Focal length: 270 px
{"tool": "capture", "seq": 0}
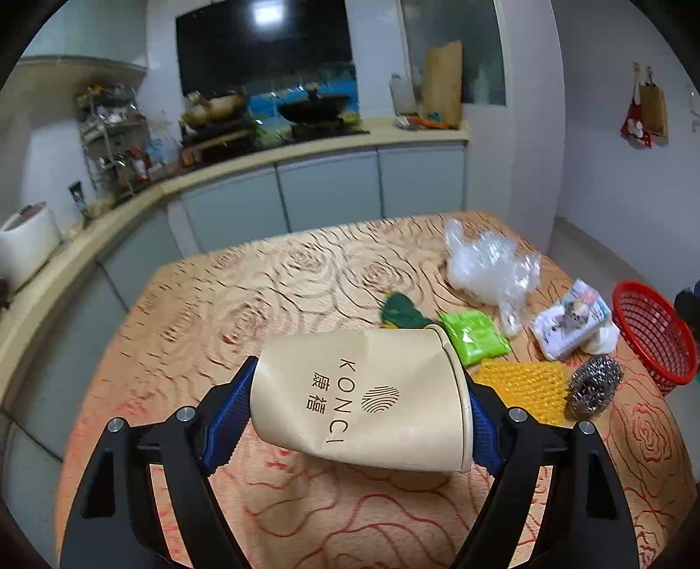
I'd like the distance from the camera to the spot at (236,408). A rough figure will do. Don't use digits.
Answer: Three inches.
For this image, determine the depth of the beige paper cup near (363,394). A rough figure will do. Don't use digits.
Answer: Four inches.
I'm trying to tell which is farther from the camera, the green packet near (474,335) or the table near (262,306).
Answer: The table.
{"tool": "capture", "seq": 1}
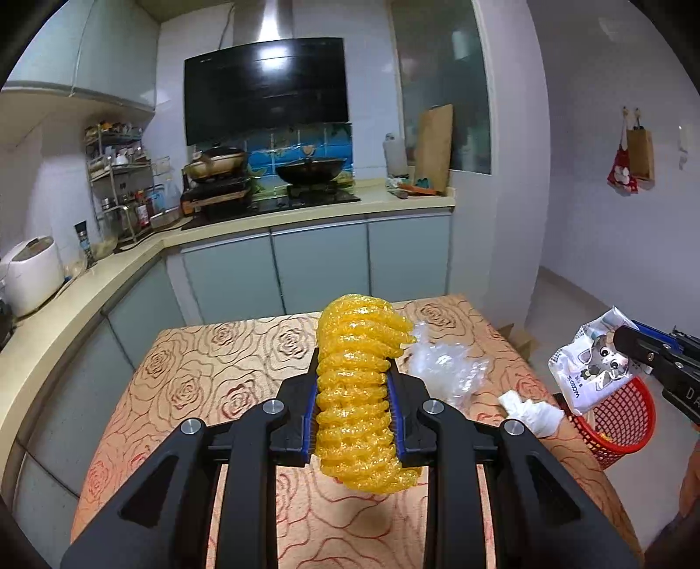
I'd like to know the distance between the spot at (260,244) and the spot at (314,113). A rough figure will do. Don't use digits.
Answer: Thirty inches.
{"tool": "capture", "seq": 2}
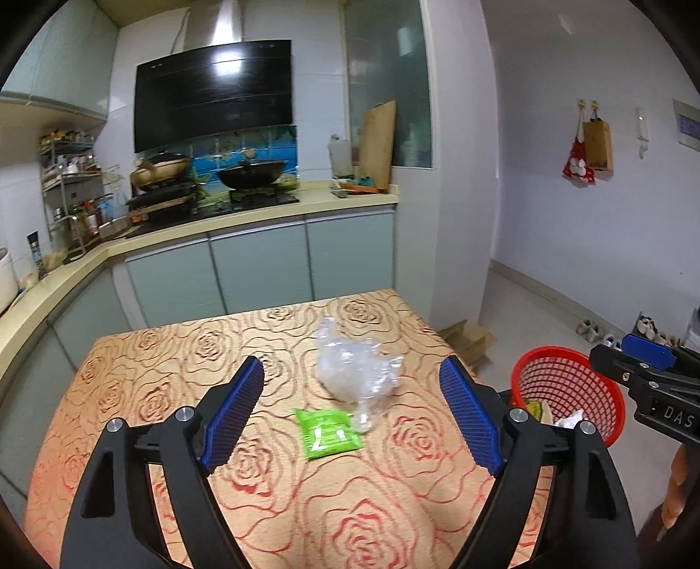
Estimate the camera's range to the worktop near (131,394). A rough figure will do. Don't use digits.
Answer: Eleven inches.
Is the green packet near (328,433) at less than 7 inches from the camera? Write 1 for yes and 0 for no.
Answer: 0
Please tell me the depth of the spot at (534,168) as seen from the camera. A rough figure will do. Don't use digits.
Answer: Sixty-one inches.
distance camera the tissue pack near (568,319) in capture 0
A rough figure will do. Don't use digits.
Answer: Seven inches.
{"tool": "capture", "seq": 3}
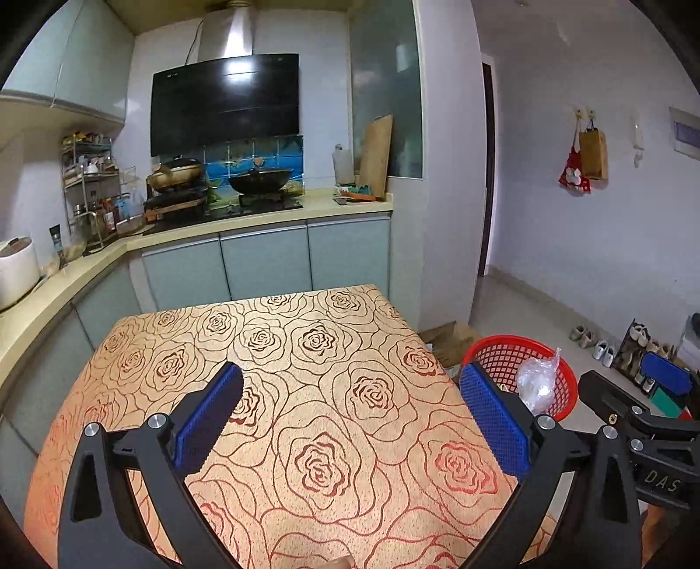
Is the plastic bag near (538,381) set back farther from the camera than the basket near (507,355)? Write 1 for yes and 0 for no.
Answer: 0
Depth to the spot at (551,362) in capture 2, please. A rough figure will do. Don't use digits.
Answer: Thirteen inches.
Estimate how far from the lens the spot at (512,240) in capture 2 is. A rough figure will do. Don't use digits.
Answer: Seventy-eight inches.
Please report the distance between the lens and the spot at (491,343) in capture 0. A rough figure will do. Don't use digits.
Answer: Eight inches.
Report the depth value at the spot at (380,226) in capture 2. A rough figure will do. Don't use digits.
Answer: Forty-three inches.
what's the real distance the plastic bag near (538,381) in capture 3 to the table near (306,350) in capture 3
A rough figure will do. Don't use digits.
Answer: Fifteen inches.
